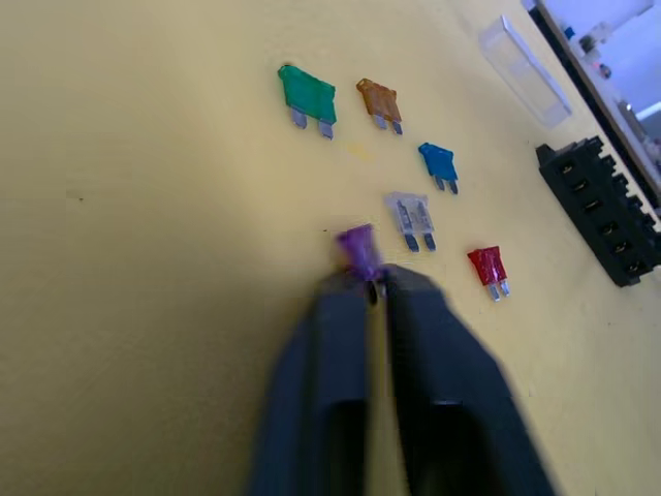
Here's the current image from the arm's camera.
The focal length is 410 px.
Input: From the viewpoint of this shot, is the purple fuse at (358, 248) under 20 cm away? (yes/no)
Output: yes
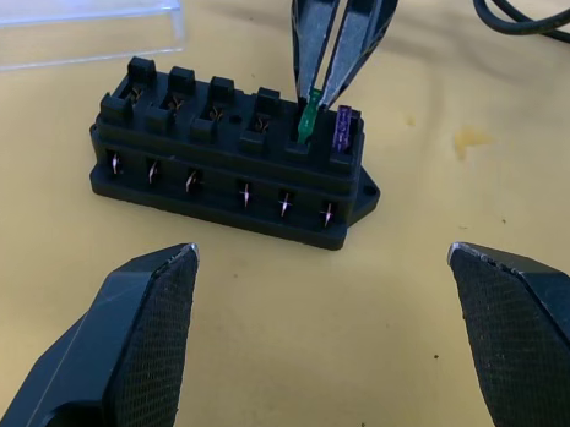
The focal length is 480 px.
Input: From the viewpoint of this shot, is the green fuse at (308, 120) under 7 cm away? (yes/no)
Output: no
